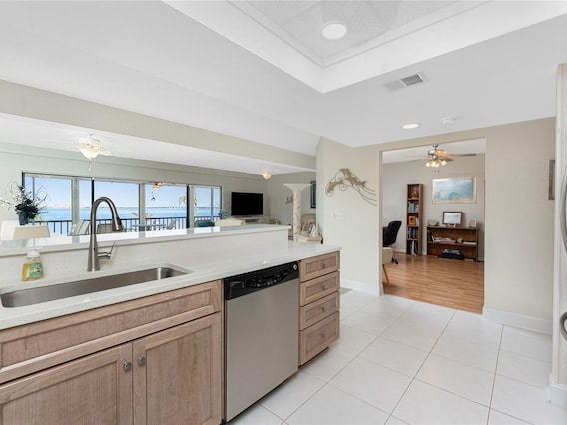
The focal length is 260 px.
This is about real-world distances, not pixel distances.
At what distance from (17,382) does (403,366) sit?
2270 millimetres

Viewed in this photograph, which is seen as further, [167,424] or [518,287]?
[518,287]

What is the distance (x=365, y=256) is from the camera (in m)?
3.86

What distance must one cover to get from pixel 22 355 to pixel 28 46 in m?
2.44

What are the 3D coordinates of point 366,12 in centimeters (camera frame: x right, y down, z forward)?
(47, -112, 145)

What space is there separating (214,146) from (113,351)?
4.01 metres

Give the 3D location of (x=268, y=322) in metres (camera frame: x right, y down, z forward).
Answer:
(-0.09, 0.70, 1.68)

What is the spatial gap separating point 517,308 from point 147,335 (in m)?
3.47

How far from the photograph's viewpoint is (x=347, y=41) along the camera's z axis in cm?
168

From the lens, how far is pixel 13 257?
1395 millimetres

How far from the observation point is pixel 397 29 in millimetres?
1546

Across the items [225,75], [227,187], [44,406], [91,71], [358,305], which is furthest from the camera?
[227,187]

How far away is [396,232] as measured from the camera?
19.3ft

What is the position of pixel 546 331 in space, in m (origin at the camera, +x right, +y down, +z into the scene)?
(2.65, 1.20, 2.52)

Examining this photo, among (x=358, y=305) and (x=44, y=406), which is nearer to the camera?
(x=44, y=406)

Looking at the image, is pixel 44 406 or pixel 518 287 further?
pixel 518 287

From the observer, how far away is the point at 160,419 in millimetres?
1245

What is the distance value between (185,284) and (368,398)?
4.71ft

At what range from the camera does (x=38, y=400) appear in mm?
957

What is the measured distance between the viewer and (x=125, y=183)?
6965 mm

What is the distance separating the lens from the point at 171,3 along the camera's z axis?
1.16 meters

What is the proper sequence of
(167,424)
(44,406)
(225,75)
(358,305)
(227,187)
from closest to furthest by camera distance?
(44,406)
(167,424)
(225,75)
(358,305)
(227,187)

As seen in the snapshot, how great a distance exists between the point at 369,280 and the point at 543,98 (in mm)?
2755
